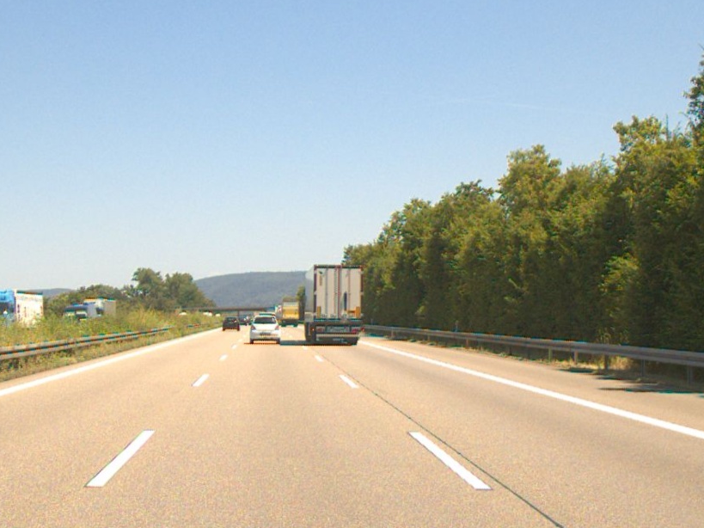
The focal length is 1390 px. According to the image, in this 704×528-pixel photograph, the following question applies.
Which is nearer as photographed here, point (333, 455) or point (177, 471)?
point (177, 471)

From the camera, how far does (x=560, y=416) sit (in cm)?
2122

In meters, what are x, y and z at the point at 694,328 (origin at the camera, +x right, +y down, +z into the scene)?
(8.69, 1.56, 35.57)

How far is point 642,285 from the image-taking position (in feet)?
135

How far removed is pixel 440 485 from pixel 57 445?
568 cm

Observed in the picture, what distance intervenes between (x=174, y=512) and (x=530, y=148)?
62.3m

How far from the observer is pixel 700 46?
40.8 metres

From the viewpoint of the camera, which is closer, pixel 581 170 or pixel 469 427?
pixel 469 427

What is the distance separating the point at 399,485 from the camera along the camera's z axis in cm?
1263

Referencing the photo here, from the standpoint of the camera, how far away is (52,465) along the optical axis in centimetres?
1388

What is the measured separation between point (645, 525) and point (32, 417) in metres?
12.3

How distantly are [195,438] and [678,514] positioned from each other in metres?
7.76

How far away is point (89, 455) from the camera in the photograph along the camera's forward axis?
15059 millimetres

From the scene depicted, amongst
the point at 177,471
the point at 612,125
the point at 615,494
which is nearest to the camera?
the point at 615,494

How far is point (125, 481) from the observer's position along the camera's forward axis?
1257 centimetres

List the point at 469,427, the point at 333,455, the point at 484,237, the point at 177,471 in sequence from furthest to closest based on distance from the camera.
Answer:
the point at 484,237 > the point at 469,427 > the point at 333,455 > the point at 177,471

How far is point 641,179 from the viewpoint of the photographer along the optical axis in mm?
41844

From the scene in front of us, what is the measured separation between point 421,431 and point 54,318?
95.2 feet

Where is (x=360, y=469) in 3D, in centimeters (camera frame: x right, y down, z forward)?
(9, 197, 1397)

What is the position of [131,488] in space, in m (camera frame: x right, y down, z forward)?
(-1.97, 1.90, 12.26)

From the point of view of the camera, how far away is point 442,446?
1642 centimetres

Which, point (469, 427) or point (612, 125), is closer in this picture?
point (469, 427)

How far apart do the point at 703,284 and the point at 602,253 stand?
1441cm
